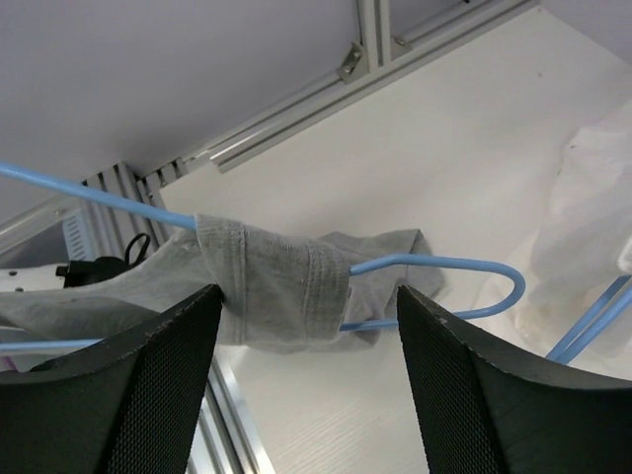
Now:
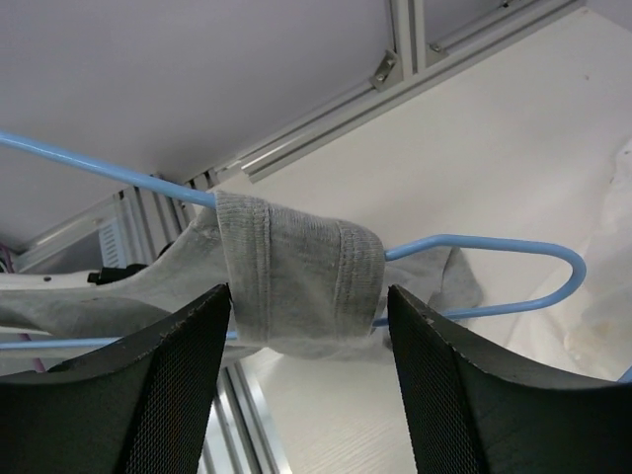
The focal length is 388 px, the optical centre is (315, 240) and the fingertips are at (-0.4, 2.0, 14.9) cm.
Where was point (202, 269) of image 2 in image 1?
[182, 274]
